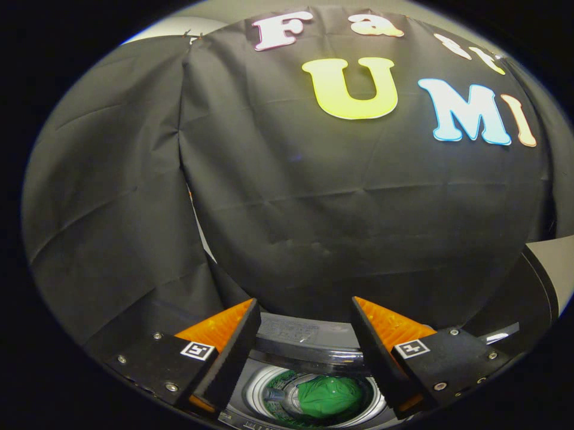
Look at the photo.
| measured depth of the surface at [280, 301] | 79.8 cm |
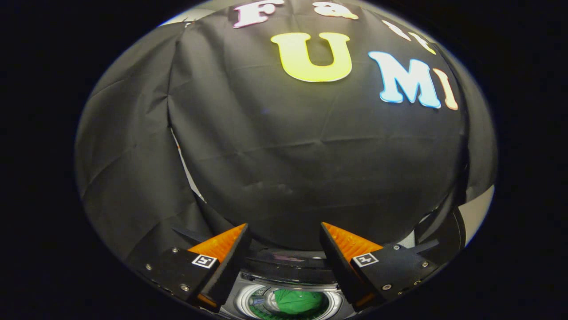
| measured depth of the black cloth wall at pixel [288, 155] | 60.1 cm |
